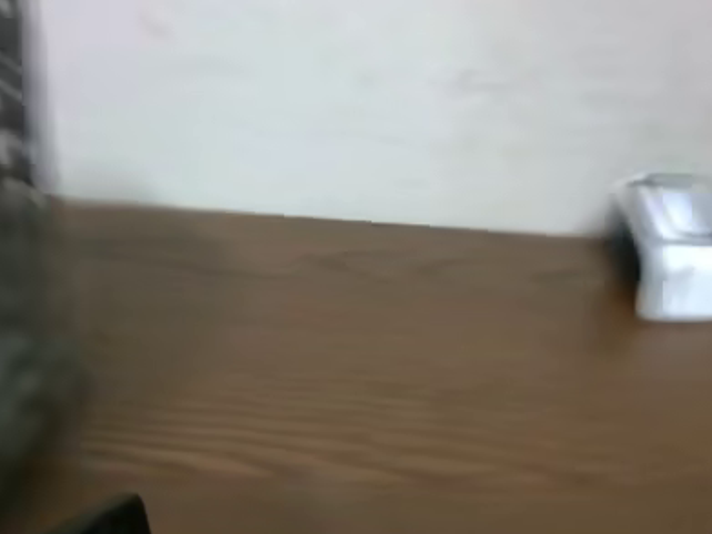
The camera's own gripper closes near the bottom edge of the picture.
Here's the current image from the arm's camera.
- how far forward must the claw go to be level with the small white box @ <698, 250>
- about 0.382 m
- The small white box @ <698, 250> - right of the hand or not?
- yes
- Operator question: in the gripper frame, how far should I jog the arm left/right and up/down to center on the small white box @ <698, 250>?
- 0.213 m right; 0.089 m down
